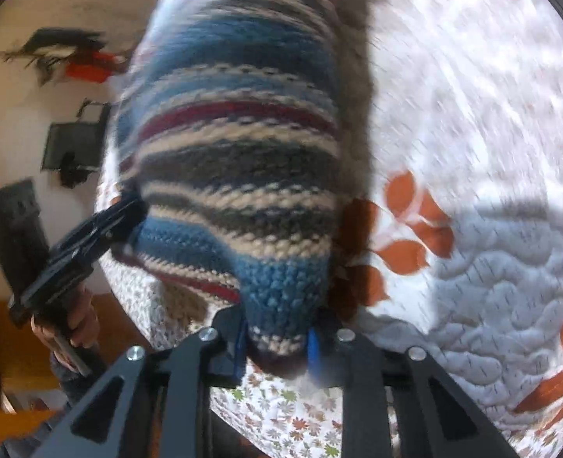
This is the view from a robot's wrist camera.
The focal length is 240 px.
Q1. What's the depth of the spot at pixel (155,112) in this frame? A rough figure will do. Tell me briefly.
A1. About 0.11 m from the camera.

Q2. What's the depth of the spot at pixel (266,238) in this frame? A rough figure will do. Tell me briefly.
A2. About 0.09 m from the camera.

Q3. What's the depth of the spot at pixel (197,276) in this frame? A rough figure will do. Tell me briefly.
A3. About 0.13 m from the camera.

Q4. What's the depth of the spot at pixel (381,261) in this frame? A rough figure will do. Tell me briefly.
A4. About 0.11 m from the camera.

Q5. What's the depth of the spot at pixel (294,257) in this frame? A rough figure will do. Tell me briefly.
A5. About 0.09 m from the camera.

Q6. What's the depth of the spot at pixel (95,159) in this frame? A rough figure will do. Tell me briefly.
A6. About 1.36 m from the camera.

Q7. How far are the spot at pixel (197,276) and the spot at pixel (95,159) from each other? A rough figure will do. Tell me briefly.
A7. Just about 1.92 m.

